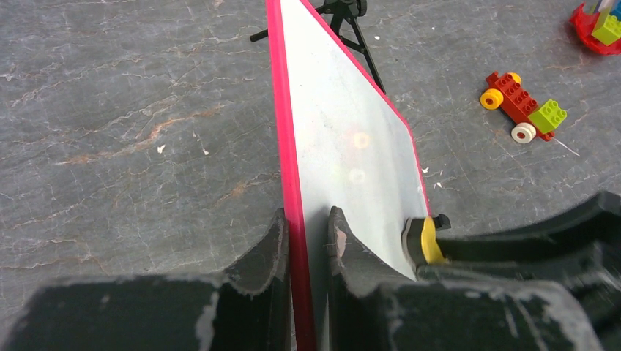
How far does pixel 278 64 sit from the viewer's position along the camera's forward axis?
14.3 centimetres

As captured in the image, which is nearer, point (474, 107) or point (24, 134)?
point (24, 134)

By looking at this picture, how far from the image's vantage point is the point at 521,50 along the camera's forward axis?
1.638 feet

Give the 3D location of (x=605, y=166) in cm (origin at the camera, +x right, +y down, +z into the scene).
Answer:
(42.8, -1.5, 46.3)

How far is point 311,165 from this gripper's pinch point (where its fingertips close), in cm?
2.5

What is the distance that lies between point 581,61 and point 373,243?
1.865ft

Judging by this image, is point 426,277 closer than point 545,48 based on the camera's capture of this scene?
Yes

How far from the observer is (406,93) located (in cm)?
43.1

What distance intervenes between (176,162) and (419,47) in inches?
14.49

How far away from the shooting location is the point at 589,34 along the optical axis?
50.2 centimetres

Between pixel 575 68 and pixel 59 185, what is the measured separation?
2.412 feet

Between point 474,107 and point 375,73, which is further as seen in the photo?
point 474,107

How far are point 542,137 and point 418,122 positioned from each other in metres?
0.178

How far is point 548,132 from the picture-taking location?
43.2 cm

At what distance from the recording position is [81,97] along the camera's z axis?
0.345 meters

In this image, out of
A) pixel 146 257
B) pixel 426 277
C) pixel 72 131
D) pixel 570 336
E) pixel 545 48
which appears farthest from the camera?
pixel 545 48

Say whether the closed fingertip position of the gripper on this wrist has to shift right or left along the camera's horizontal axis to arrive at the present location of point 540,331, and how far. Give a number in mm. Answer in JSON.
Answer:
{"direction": "right", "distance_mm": 24}

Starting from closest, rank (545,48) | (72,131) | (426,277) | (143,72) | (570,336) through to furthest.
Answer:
(570,336)
(426,277)
(72,131)
(143,72)
(545,48)

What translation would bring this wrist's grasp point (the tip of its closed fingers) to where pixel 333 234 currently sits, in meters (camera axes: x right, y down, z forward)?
(0.008, 0.001, -0.040)

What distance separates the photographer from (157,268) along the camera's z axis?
0.311 metres

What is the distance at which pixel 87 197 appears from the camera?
317 mm

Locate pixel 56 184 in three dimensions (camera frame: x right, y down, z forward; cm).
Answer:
(-26.1, 0.8, 31.5)

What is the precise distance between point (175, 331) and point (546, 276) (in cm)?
20.6

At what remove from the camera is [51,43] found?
35.6cm

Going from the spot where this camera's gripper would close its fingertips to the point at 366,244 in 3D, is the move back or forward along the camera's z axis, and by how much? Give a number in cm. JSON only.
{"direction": "forward", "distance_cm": 3.8}

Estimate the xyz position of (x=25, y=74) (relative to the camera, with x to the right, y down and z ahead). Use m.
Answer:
(-0.314, -0.111, 0.341)

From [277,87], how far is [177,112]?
0.264 metres
